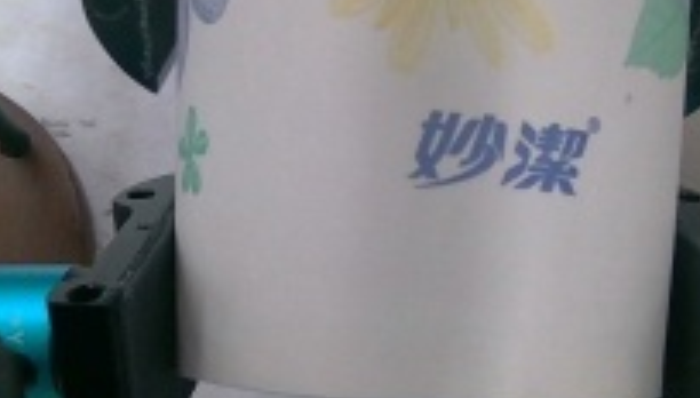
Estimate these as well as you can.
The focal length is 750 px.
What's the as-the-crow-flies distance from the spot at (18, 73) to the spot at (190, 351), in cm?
17.8 centimeters
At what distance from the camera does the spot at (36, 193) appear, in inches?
7.7 inches
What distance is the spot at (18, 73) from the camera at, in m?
0.217 meters
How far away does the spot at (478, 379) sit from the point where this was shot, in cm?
5.6 centimeters
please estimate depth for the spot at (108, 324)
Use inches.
2.5 inches
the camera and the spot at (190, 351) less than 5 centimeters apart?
nope
